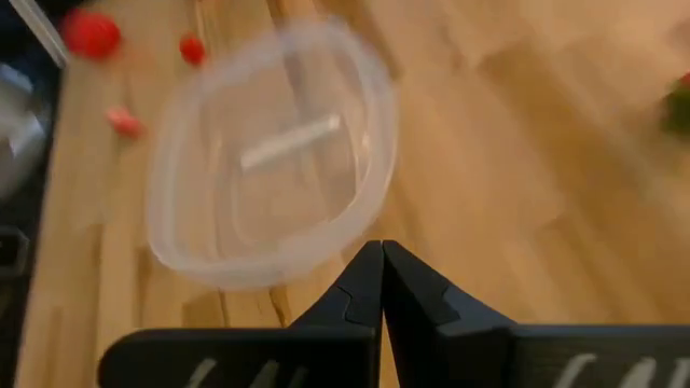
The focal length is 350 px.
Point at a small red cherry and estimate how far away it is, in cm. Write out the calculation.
Pixel: (192, 50)
Endpoints: (181, 39), (203, 60)
Size in pixels = √((203 − 181)² + (60 − 39)²) = 30 px
Actual size ≈ 2.9 cm
Depth = focal length × actual size ÷ size in pixels = 350 × 2.9 ÷ 30 = 33.8 cm
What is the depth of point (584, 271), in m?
0.164
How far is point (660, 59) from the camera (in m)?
0.184
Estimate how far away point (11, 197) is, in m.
0.378
